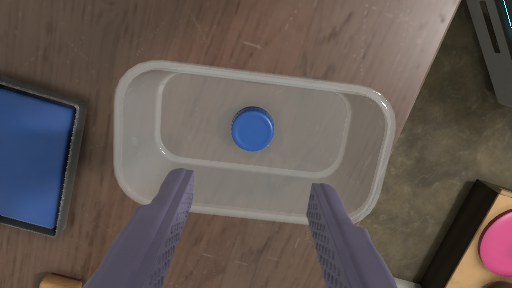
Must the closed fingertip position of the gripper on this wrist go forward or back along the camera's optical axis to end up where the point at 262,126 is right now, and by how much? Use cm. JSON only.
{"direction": "forward", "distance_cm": 8.6}

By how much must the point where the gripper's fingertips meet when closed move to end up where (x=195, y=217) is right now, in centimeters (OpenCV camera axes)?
(-4.7, 3.7, 12.6)

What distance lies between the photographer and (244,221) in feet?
0.96

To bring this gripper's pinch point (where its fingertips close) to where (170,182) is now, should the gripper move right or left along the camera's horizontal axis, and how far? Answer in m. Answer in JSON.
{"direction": "left", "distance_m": 0.033}

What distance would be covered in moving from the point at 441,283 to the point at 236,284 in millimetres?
1075

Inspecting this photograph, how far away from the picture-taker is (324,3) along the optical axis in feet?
0.80

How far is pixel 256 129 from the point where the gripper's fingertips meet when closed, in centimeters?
9.2

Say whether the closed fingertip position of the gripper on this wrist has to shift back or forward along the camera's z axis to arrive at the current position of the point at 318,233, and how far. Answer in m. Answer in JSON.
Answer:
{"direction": "back", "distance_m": 0.027}

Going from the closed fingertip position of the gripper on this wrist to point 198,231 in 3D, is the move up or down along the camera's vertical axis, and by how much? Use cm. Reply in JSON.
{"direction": "down", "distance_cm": 4.9}

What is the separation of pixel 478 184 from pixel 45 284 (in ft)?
3.89

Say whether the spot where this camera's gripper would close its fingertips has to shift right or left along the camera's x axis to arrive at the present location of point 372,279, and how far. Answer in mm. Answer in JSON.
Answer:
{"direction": "right", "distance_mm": 35}

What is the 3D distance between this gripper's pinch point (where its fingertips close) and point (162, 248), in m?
0.07

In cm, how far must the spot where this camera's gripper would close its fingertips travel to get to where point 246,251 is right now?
15.2

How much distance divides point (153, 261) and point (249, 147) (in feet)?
0.53

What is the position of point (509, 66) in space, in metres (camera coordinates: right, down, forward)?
(0.629, -0.192, 0.896)

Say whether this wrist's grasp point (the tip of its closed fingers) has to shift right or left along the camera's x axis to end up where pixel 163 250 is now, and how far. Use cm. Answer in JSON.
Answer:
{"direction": "left", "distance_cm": 2.6}

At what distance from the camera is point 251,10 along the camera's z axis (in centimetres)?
24.5

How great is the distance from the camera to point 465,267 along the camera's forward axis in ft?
3.55

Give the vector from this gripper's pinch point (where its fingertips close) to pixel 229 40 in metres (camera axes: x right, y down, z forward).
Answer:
(-0.016, -0.094, 0.084)

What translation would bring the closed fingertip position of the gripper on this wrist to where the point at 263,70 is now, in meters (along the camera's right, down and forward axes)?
(0.007, -0.075, 0.090)
